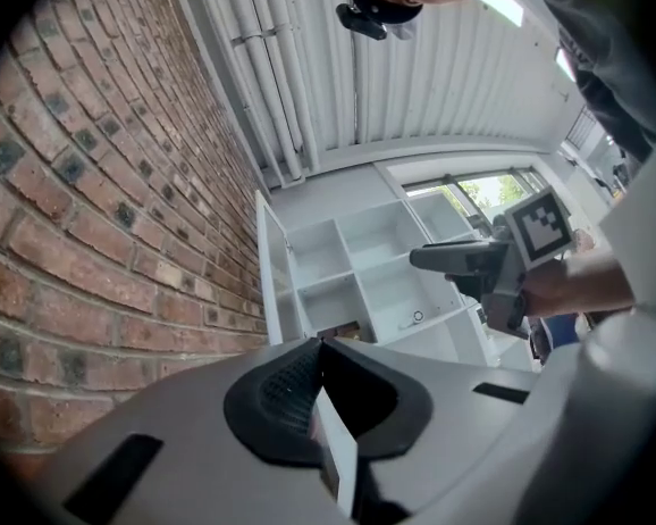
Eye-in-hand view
Which sits closer to the camera, the surface at (398, 180) or the surface at (457, 317), in this frame? Reply in plain English. Comparing the surface at (398, 180) with the surface at (457, 317), the nearer to the camera is the surface at (457, 317).
Which sits closer to the camera, the surface at (402, 299) or the surface at (404, 149), in this frame? Reply in plain English. Comparing the surface at (402, 299) with the surface at (404, 149), the nearer to the camera is the surface at (402, 299).
Which sits closer to the camera, the surface at (321, 172) or the surface at (384, 208), in this frame? Reply in plain English. Comparing the surface at (321, 172) with the surface at (384, 208), the nearer to the camera is the surface at (384, 208).
The surface at (398, 180) from the surface at (436, 328), distance? Reply in plain English. A straight line from the surface at (398, 180) to the surface at (436, 328) would be 157.0 centimeters long.
